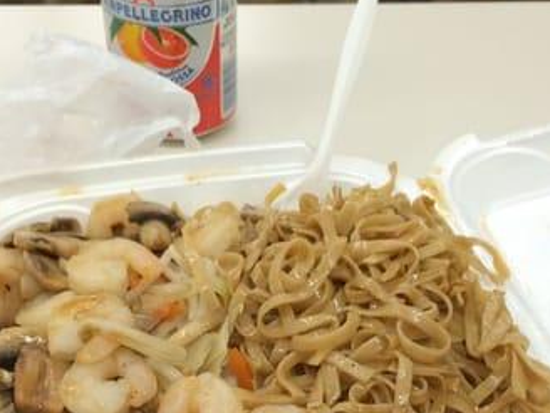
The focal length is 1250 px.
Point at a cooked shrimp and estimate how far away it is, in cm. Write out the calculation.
Pixel: (71, 318)
Edge pixels: (17, 321), (129, 309)
Size in pixels = √((129 - 17)² + (321 - 309)²) = 113 px
Real size ≈ 4.0 cm
Depth = focal length · real size / size in pixels = 1250 · 4.0 / 113 = 44.2 cm
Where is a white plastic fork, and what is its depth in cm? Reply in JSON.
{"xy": [339, 93], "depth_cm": 52.7}
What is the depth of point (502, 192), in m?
0.579
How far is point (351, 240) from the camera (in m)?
0.483
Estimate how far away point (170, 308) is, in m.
0.465
